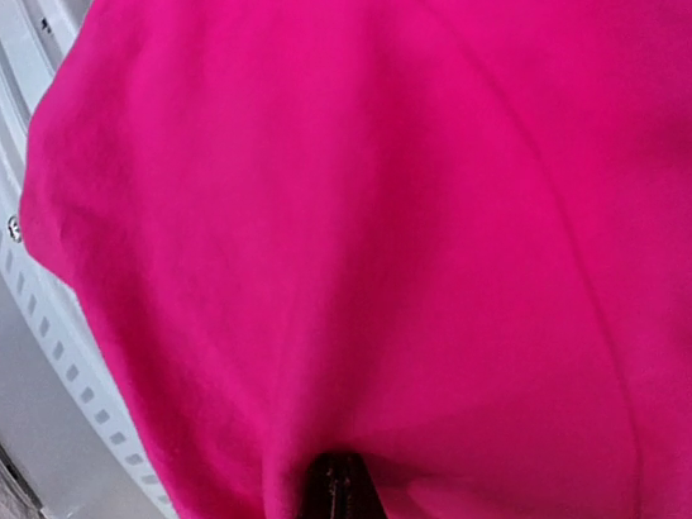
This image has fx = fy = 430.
What's the camera depth reading for the point at 197,389? (in mm) A rough figure will do. Format: JSON
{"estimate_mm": 99}

What's the camera depth reading for the point at 578,375? (in mm) A rough figure will do. Format: JSON
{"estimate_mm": 65}

What's the camera depth reading for the point at 139,461? (in mm) A rough figure will do. Format: JSON
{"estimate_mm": 148}

What's the camera depth reading for the point at 70,432? (in mm) A rough figure will do. Format: JSON
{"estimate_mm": 179}

What's the camera depth reading for the point at 372,367? (in mm) A rough figure will do. Format: JSON
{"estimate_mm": 78}

What's the camera depth reading for the point at 60,138? (in mm) A rough figure will do. Format: JSON
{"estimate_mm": 91}

What is the true 3D distance from the point at 60,138 to the point at 578,375? (in mm) A rough figure will do. Format: JSON
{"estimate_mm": 127}

